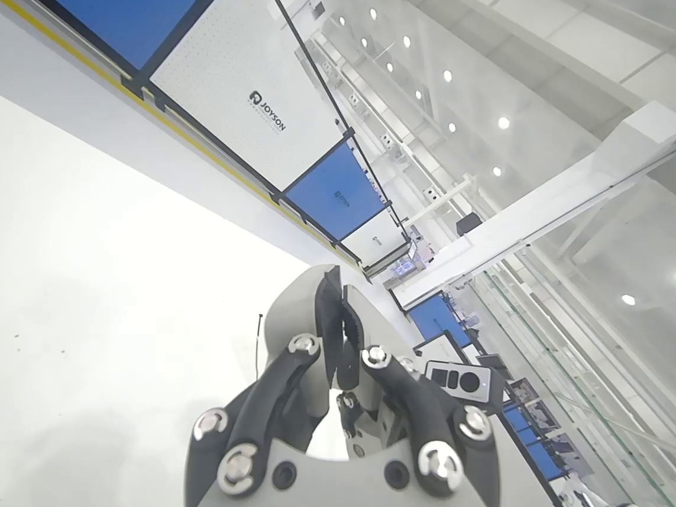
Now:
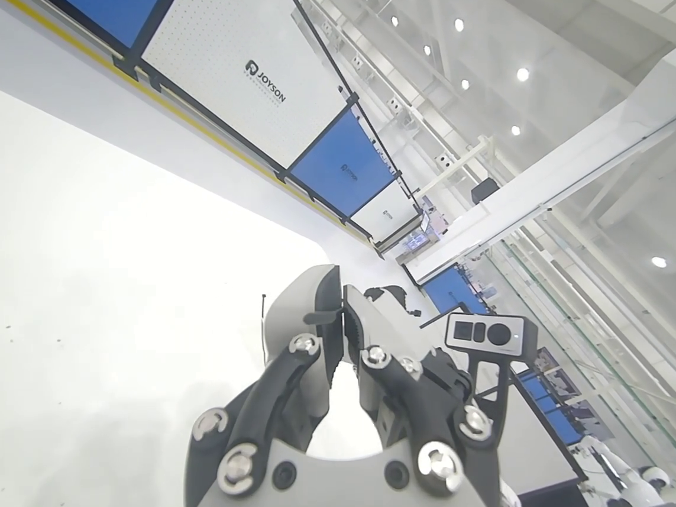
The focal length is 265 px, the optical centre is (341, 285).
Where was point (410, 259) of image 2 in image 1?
[397, 284]
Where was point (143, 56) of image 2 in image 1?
[151, 78]
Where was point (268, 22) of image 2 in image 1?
[274, 60]
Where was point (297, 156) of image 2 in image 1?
[292, 180]
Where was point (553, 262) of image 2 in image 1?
[532, 295]
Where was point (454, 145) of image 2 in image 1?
[441, 180]
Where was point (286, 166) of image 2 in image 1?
[281, 189]
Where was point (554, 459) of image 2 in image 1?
[535, 494]
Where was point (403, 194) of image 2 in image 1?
[392, 222]
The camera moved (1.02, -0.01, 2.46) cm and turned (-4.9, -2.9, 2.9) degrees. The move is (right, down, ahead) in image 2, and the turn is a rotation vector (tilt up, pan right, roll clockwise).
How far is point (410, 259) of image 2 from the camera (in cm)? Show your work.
Match in image 1: (397, 284)
Lens distortion: small
With the camera's turn undone = (397, 284) rotated by (4.9, 2.9, -2.9) degrees = (411, 258)
Shift in x = 411 - 410 = 1 px, too small to triangulate
Depth by eye ≈ 442.1 cm
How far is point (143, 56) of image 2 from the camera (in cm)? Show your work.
Match in image 1: (151, 78)
Lens distortion: small
With the camera's turn undone = (151, 78) rotated by (4.9, 2.9, -2.9) degrees = (147, 58)
Shift in x = 147 - 143 = 4 px, too small to triangulate
Depth by eye ≈ 150.7 cm
